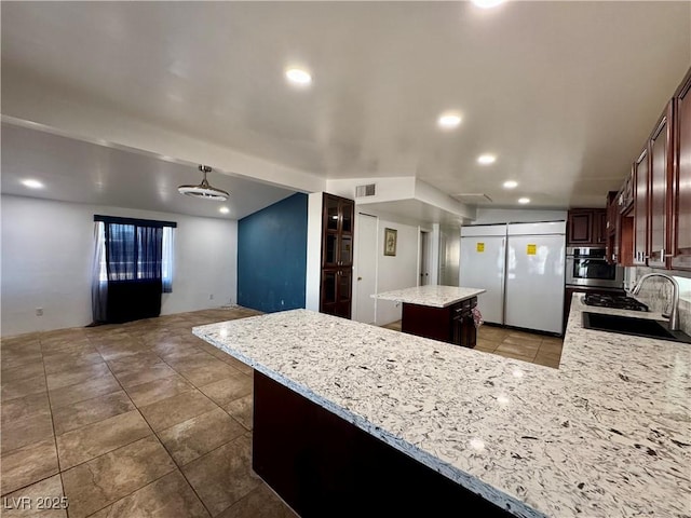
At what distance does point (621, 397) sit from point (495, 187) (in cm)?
335

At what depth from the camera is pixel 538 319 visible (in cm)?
488

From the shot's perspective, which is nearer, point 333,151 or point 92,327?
point 333,151

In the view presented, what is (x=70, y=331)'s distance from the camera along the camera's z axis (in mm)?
4555

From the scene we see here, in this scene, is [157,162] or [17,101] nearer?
[17,101]

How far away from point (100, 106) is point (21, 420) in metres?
2.50

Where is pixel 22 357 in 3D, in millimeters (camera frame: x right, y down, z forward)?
(-3909, 1194, 3457)

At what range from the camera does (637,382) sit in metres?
1.04

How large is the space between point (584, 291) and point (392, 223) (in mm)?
3299

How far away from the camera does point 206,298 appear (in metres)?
6.46

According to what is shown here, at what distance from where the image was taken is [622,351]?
1419 mm

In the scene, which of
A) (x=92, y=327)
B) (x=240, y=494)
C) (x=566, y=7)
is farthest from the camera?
(x=92, y=327)

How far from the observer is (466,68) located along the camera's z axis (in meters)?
1.43

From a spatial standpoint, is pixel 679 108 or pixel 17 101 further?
pixel 17 101

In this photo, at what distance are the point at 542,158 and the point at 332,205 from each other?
242cm

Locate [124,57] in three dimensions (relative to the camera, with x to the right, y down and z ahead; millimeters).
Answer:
(-1157, -1055, 1498)

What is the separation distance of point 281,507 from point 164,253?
5581 mm

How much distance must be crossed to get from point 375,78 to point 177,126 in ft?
5.72

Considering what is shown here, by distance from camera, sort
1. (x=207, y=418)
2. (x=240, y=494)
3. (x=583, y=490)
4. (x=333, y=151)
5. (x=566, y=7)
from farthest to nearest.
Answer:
(x=333, y=151)
(x=207, y=418)
(x=240, y=494)
(x=566, y=7)
(x=583, y=490)

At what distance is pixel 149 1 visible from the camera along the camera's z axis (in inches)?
44.6

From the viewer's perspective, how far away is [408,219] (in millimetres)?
5539

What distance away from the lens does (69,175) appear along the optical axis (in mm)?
3666

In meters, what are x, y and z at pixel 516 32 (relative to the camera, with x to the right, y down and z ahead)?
(0.70, -0.93, 1.17)
